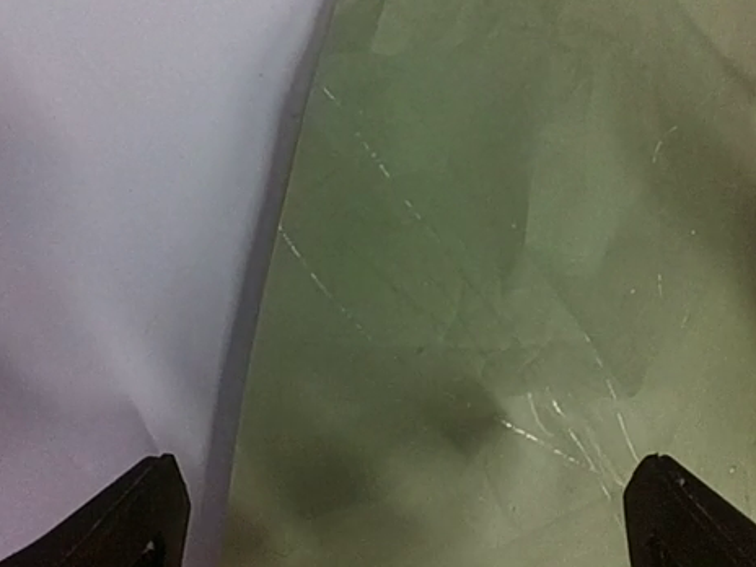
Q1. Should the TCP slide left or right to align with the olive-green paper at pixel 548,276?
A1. From what I can see, right.

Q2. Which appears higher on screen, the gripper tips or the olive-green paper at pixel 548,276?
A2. In the picture, the olive-green paper at pixel 548,276 appears higher than the gripper tips.

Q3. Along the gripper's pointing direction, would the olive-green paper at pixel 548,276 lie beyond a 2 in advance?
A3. yep

